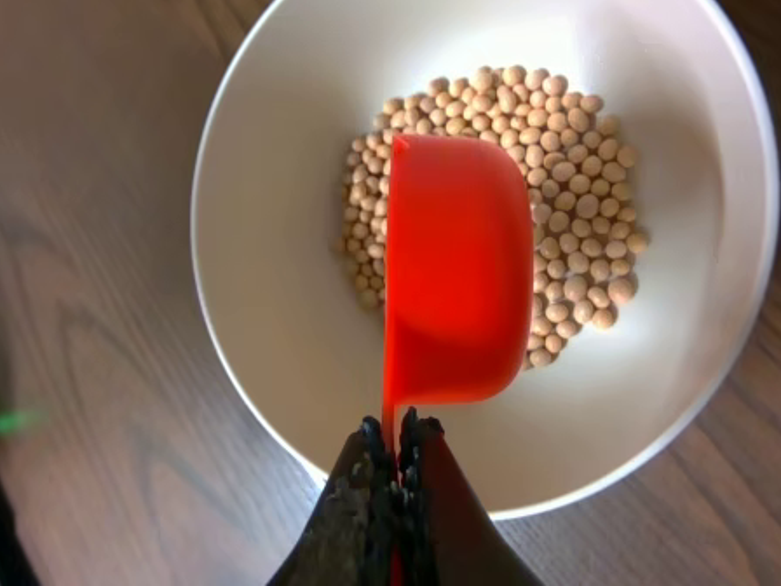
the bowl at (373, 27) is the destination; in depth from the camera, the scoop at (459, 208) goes farther
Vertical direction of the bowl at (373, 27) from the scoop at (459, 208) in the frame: up
